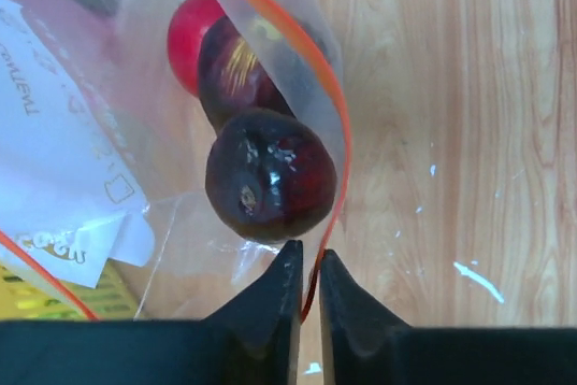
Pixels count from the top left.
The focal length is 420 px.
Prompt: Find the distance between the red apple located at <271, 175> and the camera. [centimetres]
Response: The camera is 13.9 centimetres from the red apple located at <271, 175>.

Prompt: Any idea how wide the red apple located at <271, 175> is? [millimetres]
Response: Best guess: 49 millimetres.

